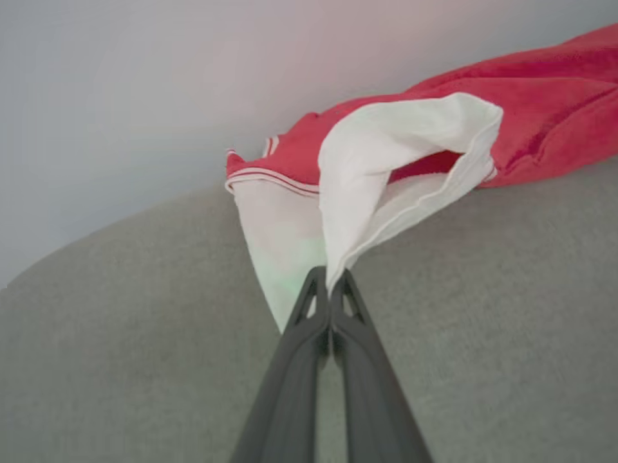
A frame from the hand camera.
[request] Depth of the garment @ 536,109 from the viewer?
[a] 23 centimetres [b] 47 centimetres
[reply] [a] 23 centimetres
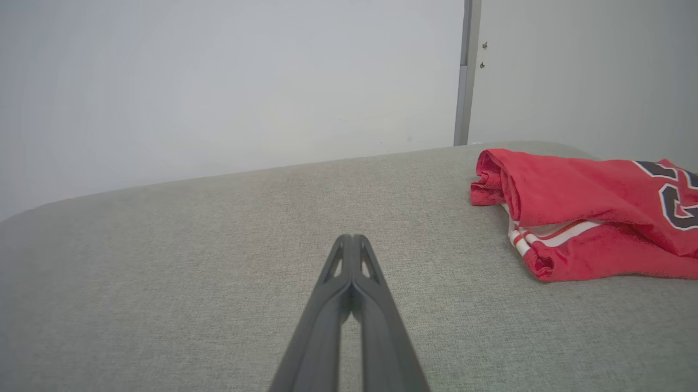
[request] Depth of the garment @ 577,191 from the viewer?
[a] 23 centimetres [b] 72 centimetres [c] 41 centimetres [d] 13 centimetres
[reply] [a] 23 centimetres
